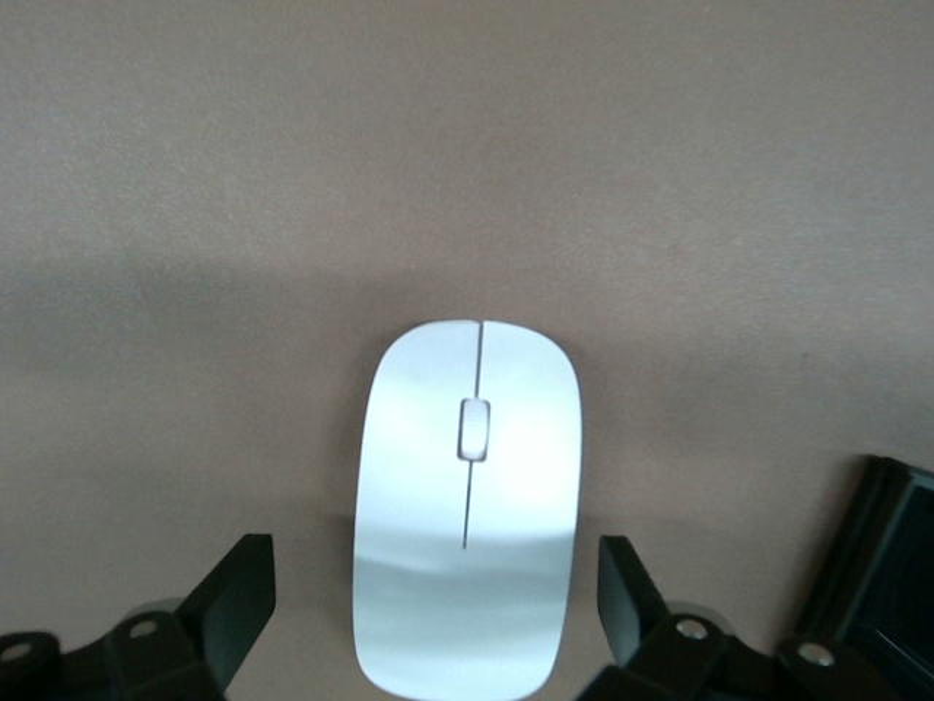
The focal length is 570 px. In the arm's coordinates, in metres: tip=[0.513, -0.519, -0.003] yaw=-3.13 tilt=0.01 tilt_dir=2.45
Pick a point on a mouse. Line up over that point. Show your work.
Mouse: at (464, 522)
Spot straight below the gripper: (436, 570)
Gap right in the image ~ 0.009 m
Gap up in the image ~ 0.024 m
Image right, in the arm's axes = (cos(yaw), sin(yaw)) = (cos(-3.13), sin(-3.13)) = (-1.000, -0.012)
Image up, in the arm's axes = (-sin(yaw), cos(yaw)) = (0.012, -1.000)
Move = gap right * image right + gap up * image up = 0.009 * (-1.000, -0.012) + 0.024 * (0.012, -1.000) = (-0.009, -0.024) m
New position = tip + move = (0.513, -0.519) + (-0.009, -0.024) = (0.504, -0.543) m
Distance to move = sqrt((-0.009)**2 + (-0.024)**2) = 0.026 m
Lined up already (within 0.02 m)? 0.026 >= 0.02, so no
